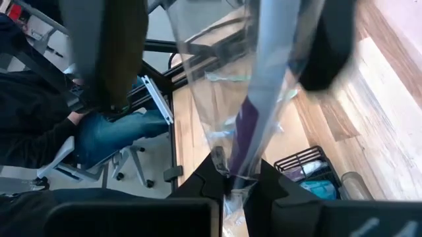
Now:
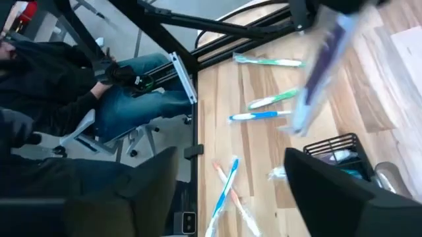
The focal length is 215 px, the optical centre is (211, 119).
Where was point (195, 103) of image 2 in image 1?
[172, 124]
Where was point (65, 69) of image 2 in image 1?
[40, 98]
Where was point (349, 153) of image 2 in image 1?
[319, 164]
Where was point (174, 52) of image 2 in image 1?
[146, 76]
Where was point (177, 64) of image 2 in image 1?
[150, 86]
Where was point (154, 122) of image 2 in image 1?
[138, 143]
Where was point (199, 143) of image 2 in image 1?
[178, 164]
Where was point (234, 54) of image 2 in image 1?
[205, 73]
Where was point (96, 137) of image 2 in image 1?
[78, 164]
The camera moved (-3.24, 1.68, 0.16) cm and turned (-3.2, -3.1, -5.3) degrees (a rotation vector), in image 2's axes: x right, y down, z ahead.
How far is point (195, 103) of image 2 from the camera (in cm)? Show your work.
Match in image 1: (172, 124)
Lens distortion: small
With the camera's turn undone = (172, 124) rotated by (3.2, 3.1, 5.3) degrees = (184, 109)
Disparity in x = 184 - 195 = -11 px
Pixels from centre = 184 - 211 = -27 px
Depth = (focal length * move right - pixels from centre * move ahead) / disparity = (215 * (-3.24) - (-27) * 0.16) / (-11) = (-696.6 - (-4.32)) / (-11) = -692.28 / (-11) = 62.9 cm
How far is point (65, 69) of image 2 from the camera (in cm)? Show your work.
Match in image 1: (40, 98)
Lens distortion: small
With the camera's turn undone = (40, 98) rotated by (3.2, 3.1, 5.3) degrees = (60, 72)
Disparity in x = 60 - 65 = -5 px, too small to triangulate
Depth ~ 119.8 cm
